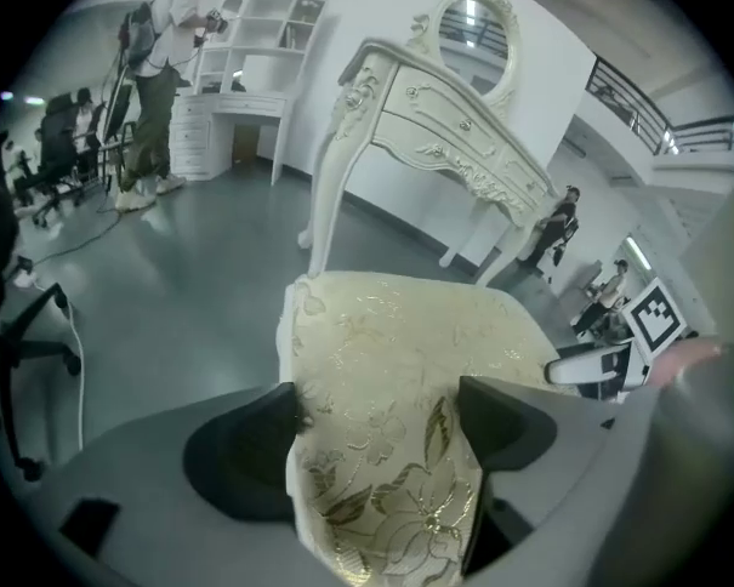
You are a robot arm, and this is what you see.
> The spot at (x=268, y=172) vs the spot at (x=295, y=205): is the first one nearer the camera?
No
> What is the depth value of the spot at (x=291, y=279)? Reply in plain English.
It's about 79 cm away.
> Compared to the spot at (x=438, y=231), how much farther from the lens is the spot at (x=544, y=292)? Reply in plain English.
77 cm.
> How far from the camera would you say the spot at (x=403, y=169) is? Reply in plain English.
131 cm, roughly.
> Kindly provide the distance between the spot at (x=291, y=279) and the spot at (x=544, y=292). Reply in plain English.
It comes to 336 cm.
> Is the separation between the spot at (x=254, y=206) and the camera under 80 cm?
No
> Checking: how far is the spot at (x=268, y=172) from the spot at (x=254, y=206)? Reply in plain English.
I get 103 cm.
